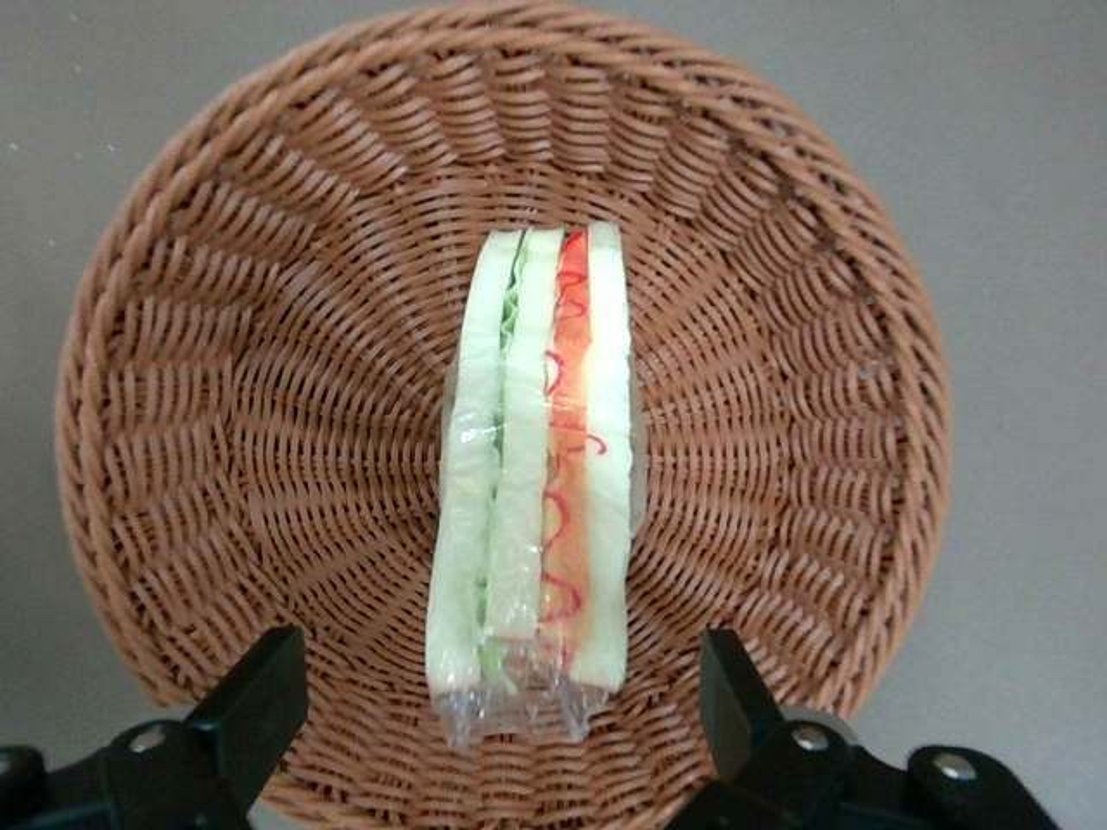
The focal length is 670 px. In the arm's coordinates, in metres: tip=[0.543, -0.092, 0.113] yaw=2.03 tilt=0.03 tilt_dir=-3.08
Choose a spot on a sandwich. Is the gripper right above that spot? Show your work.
Sandwich: pixel (537, 476)
Where the gripper would land: (508, 636)
Gap right in the picture ≈ 0.007 m
Gap up in the picture ≈ 0.037 m
Picture right, in the arm's axes = (cos(yaw), sin(yaw)) = (cos(2.03), sin(2.03)) = (-0.443, 0.896)
Picture up, in the arm's axes = (-sin(yaw), cos(yaw)) = (-0.896, -0.443)
Move = gap right × picture right + gap up × picture up = 0.007 × (-0.443, 0.896) + 0.037 × (-0.896, -0.443) = (-0.036, -0.010) m
New position = tip + move = (0.543, -0.092) + (-0.036, -0.010) = (0.507, -0.102) m
Distance to move = √((-0.036)² + (-0.010)²) = 0.037 m
Lined up (within 0.02 m)? 0.037 ≥ 0.02, so no
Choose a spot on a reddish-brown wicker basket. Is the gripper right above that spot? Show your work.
Reddish-brown wicker basket: pixel (225, 398)
Where the gripper would land: (508, 636)
Gap right in the picture ≈ -0.113 m
Gap up in the picture ≈ 0.049 m
Picture right, in the arm's axes = (cos(yaw), sin(yaw)) = (cos(2.03), sin(2.03)) = (-0.443, 0.896)
Picture up, in the arm's axes = (-sin(yaw), cos(yaw)) = (-0.896, -0.443)
Move = gap right × picture right + gap up × picture up = -0.113 × (-0.443, 0.896) + 0.049 × (-0.896, -0.443) = (0.006, -0.123) m
New position = tip + move = (0.543, -0.092) + (0.006, -0.123) = (0.549, -0.215) m
Distance to move = √(0.006² + (-0.123)²) = 0.123 m
Lined up (within 0.02 m)? 0.123 ≥ 0.02, so no
